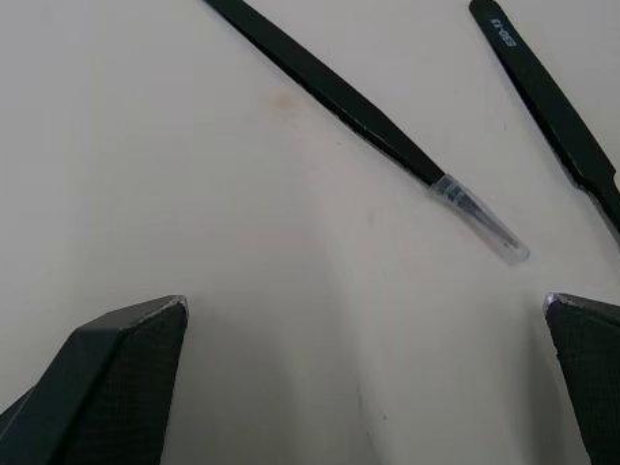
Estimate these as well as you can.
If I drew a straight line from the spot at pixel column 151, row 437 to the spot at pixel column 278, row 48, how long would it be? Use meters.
Close to 0.103 m.

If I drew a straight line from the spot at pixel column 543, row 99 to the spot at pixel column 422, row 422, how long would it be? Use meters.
Close to 0.090 m.

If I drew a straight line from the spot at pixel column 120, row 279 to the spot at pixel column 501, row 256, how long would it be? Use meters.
Close to 0.079 m.

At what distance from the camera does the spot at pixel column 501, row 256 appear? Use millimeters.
Somewhere near 114 mm.

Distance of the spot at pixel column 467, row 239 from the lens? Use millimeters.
Somewhere near 116 mm.

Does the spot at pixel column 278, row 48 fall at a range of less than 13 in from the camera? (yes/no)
yes

